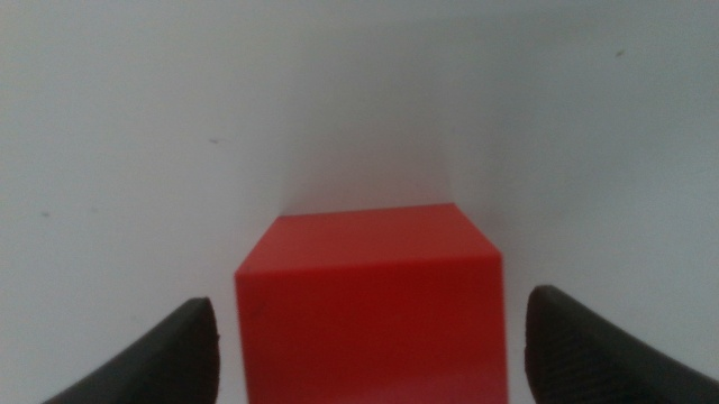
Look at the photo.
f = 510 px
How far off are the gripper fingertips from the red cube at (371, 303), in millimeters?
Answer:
roughly 27 millimeters
